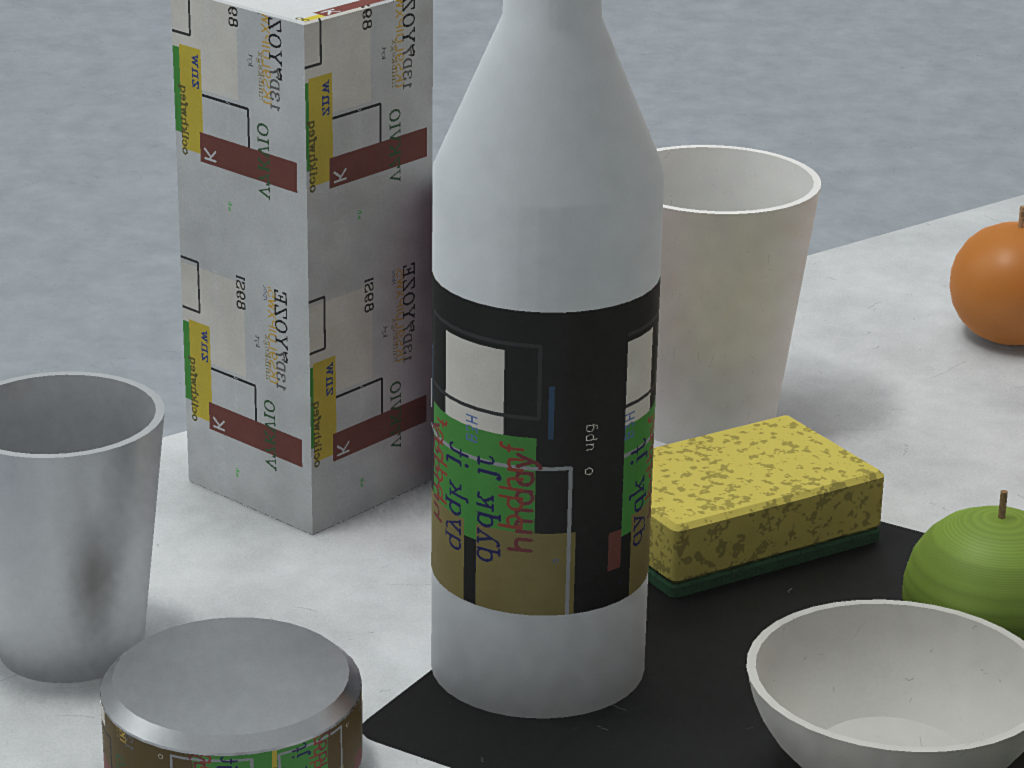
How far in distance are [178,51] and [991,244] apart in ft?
1.323

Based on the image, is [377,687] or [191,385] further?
[191,385]

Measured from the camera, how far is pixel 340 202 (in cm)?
97.6

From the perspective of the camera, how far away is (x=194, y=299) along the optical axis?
102.4cm

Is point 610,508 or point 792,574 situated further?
point 792,574

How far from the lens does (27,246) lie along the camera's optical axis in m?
3.969

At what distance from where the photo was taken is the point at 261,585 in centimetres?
98.0

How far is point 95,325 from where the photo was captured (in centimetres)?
368.3

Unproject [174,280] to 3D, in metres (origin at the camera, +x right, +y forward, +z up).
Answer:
(-0.499, 3.848, 0.153)

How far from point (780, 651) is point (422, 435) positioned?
0.735ft

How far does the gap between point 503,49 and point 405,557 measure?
250 millimetres

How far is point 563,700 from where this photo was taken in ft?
2.925

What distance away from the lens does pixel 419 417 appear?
1047 mm

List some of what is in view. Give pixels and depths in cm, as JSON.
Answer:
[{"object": "cup", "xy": [75, 520], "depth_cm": 87.8}, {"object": "sponge", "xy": [755, 504], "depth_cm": 98.0}]

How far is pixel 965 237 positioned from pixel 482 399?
1.811 feet

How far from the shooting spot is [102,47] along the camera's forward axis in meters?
4.964

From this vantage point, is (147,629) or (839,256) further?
(839,256)

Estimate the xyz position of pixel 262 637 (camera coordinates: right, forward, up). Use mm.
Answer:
(-83, 871, -85)
